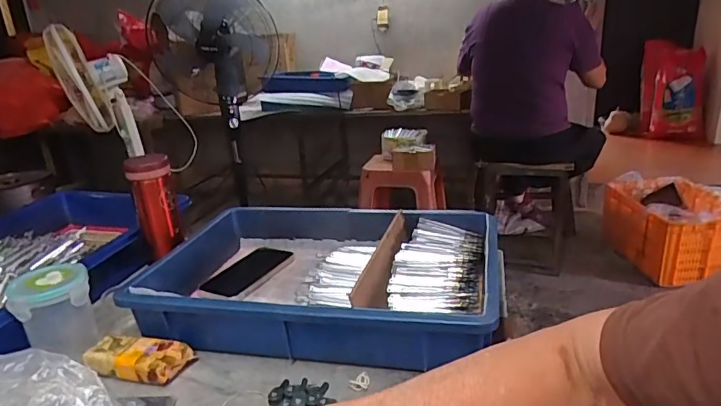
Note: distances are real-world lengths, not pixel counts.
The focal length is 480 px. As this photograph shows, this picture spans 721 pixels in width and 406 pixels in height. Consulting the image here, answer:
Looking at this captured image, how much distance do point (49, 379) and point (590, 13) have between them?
5.479ft

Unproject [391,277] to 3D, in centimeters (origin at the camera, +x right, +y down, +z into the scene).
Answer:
(3.9, 9.2, 59.9)

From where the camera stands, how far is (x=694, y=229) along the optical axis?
150.5cm

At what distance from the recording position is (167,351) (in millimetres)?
518

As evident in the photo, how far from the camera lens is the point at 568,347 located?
0.320 m

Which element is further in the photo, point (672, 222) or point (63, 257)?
point (672, 222)

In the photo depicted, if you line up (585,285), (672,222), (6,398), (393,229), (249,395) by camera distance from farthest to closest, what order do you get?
(585,285), (672,222), (393,229), (249,395), (6,398)

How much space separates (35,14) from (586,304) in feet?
8.905

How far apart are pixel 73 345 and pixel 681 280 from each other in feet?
5.588

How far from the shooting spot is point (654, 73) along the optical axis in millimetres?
2451

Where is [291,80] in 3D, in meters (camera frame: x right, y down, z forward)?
(-0.288, -0.514, 2.026)

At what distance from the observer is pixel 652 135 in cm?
249.5

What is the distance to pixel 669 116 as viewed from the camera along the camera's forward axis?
2.437 metres

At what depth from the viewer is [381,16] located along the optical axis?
2.106m

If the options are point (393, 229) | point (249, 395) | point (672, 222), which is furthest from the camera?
point (672, 222)

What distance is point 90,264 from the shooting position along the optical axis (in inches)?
27.13

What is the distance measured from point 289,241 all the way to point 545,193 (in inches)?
59.61

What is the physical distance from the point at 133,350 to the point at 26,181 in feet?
6.568

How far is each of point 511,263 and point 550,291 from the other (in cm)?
17.1

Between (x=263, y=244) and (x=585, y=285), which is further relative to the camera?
(x=585, y=285)

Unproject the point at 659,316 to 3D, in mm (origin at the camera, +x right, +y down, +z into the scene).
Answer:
(171, 65, 276)

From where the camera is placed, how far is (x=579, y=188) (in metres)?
2.094

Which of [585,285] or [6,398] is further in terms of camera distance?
[585,285]
